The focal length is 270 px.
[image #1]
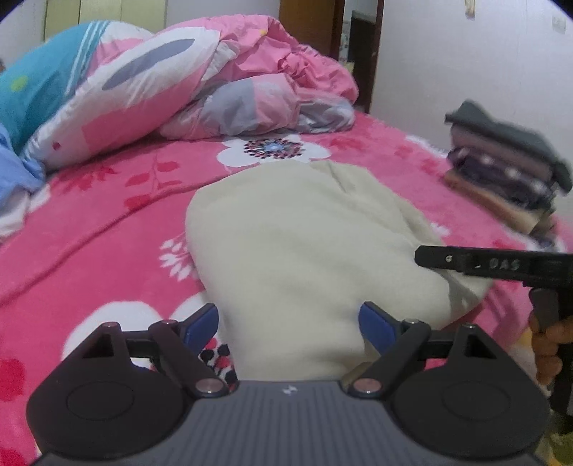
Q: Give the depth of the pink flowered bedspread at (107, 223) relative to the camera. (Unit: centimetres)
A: 29.4
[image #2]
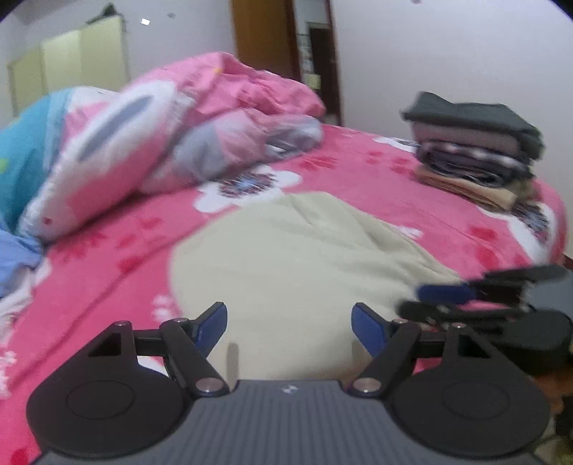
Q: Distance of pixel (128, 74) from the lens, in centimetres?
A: 157.1
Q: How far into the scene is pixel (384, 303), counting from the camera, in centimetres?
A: 18.0
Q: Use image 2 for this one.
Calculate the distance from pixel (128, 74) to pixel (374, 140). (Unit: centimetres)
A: 206.3
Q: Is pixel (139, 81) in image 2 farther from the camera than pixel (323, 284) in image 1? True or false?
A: true
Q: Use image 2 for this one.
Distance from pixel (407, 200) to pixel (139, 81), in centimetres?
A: 77.8
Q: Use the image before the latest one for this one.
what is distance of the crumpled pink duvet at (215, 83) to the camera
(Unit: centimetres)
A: 54.0
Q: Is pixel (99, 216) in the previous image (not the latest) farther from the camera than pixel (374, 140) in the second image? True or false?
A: false
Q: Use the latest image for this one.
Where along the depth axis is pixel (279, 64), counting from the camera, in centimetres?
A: 217.0
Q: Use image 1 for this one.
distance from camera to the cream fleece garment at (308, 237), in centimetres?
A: 19.5
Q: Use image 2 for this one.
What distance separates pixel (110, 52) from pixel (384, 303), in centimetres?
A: 245.7
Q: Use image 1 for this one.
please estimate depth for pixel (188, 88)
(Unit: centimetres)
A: 47.9
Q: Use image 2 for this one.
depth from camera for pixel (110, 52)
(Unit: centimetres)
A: 134.1
